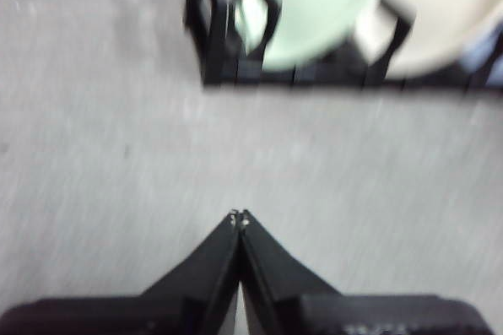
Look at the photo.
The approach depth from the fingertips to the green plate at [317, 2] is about 25.5 cm.
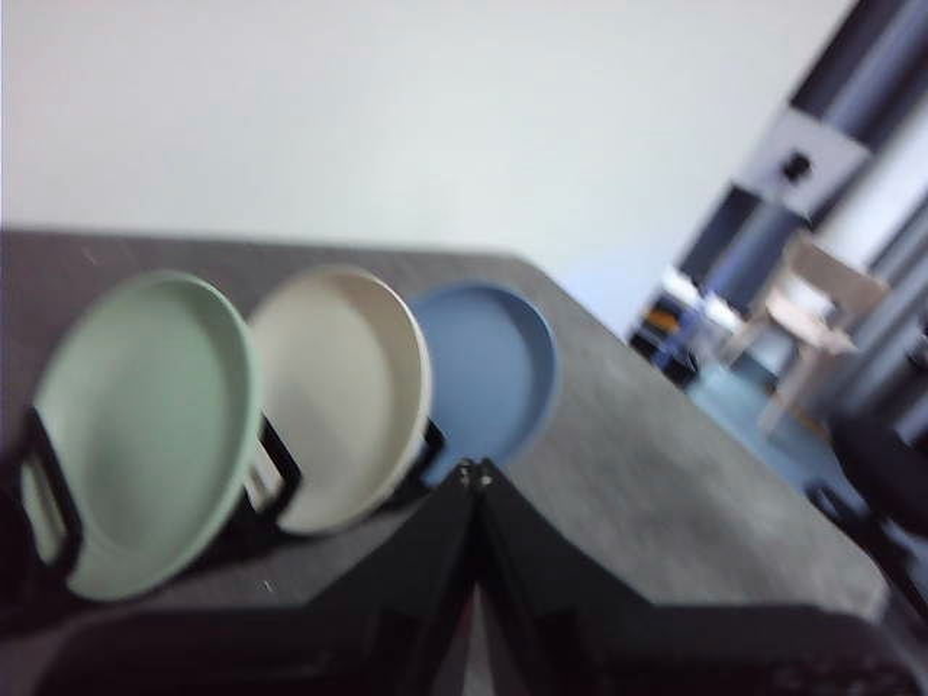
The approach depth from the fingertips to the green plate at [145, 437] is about 26.0 cm.
